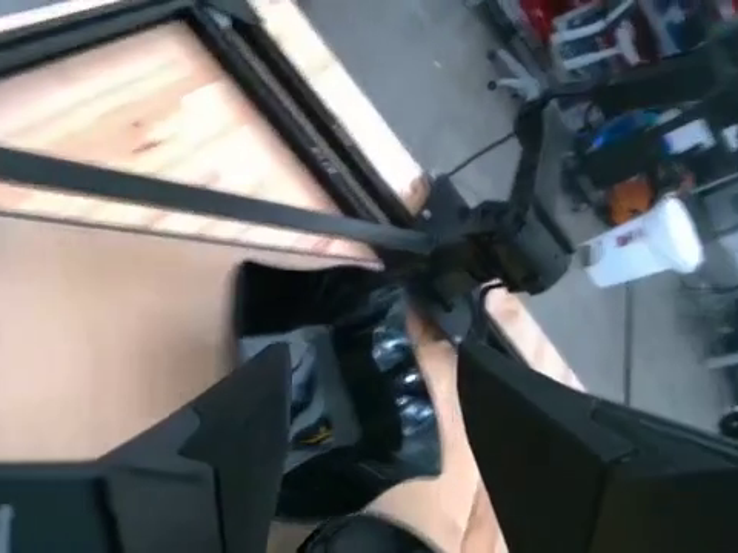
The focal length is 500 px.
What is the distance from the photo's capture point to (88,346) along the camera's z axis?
157mm

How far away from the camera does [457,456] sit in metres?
0.50

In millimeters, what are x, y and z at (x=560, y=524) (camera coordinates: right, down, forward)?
(26, 34, 70)

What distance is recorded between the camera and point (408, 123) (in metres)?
2.64

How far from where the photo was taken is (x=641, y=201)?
3917 mm

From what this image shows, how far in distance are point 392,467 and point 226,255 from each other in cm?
10.9

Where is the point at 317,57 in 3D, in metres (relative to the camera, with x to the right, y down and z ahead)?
(-0.061, -0.256, 0.579)

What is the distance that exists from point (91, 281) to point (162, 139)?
262mm

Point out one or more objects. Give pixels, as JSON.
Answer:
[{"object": "far-end plate", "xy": [366, 415]}]

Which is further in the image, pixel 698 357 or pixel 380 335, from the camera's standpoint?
pixel 698 357

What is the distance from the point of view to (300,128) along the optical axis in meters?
0.50

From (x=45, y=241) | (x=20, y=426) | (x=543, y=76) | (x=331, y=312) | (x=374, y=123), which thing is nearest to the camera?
(x=20, y=426)

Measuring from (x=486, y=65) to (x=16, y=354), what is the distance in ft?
13.45

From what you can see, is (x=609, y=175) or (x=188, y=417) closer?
(x=188, y=417)

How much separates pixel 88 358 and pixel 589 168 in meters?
4.20

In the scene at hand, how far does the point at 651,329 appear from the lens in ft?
13.68

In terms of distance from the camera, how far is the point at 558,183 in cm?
53.1

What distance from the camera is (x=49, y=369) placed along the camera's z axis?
146mm
